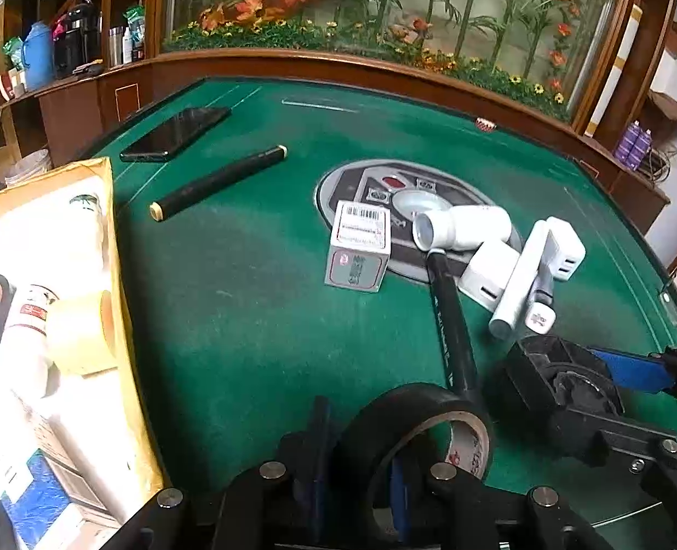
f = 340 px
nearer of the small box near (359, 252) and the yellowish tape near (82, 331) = the yellowish tape
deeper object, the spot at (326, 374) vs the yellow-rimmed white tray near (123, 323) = the spot at (326, 374)
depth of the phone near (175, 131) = 34.5cm
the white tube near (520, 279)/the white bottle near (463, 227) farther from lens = the white bottle
